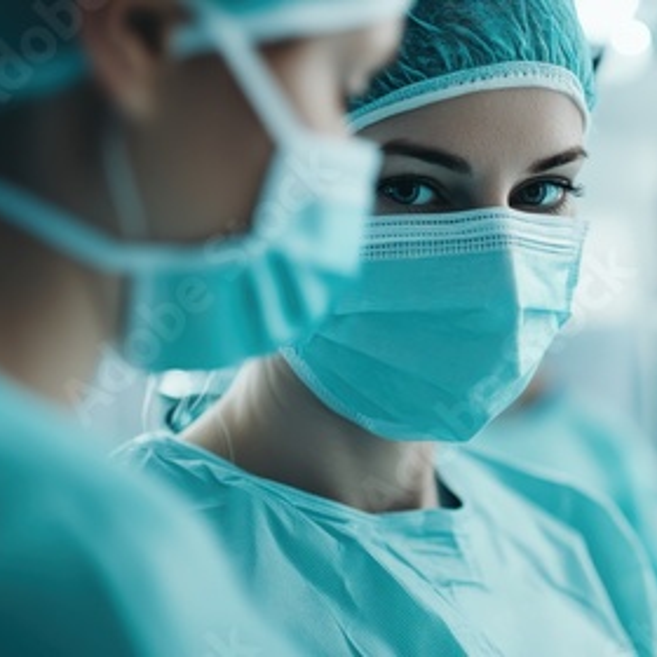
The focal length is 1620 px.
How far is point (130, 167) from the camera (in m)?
0.643
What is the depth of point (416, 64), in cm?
79.7
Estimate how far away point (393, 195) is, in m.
0.805
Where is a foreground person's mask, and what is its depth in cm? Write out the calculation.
Location: (444, 322)
Edges: (327, 404), (585, 224)
Apparent size = √((585 - 327)² + (404 - 224)²) = 315 px
Actual size ≈ 16.0 cm
Distance from the camera = focal length × actual size / apparent size = 1620 × 16.0 / 315 = 82.3 cm
